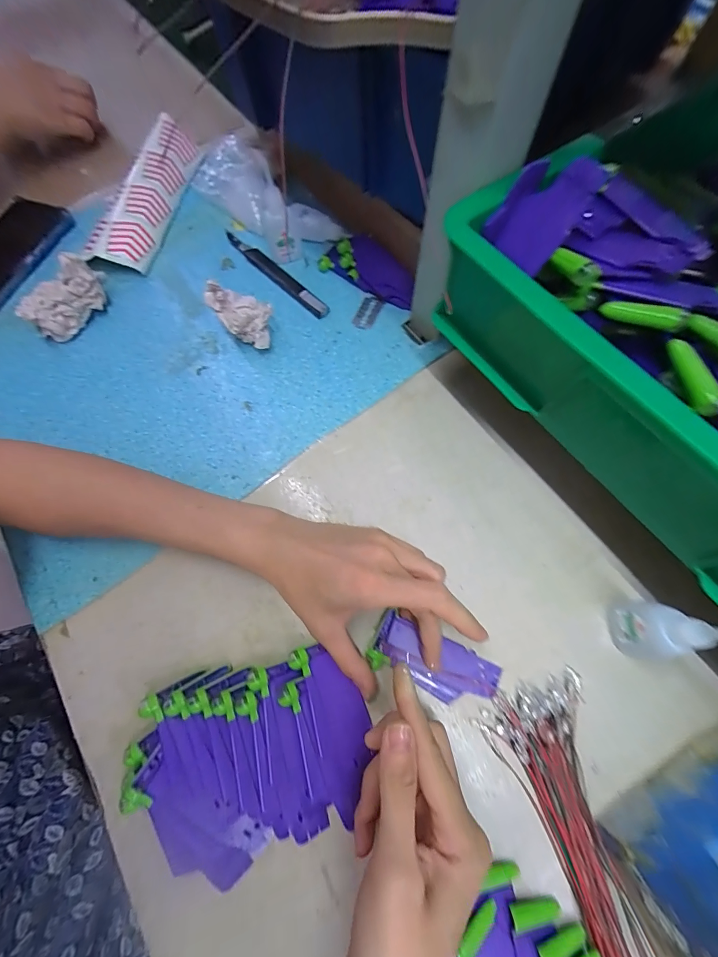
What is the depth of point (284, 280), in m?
0.38
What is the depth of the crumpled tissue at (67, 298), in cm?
35.2
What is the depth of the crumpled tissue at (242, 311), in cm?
32.8
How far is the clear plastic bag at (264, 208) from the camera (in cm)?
40.4
